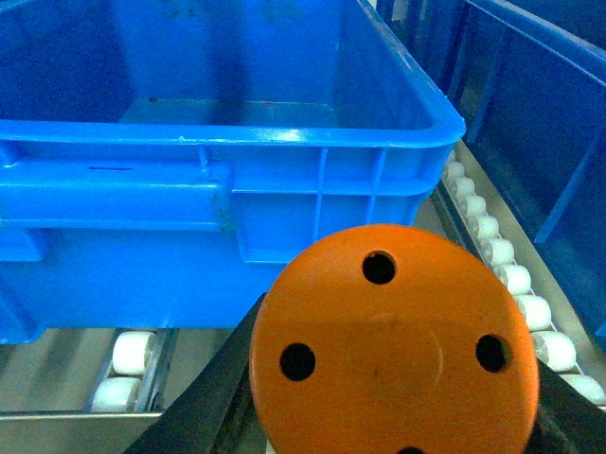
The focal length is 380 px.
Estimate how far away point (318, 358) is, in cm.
6.3
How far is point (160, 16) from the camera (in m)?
0.489
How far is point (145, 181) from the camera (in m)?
0.156
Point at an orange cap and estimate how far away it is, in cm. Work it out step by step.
Pixel: (392, 330)
Endpoints: (251, 339), (531, 339)
Size in the image = 531 - 251 = 280 px
Real size: about 4.8 cm
Depth = focal length * real size / size in the image = 380 * 4.8 / 280 = 6.5 cm
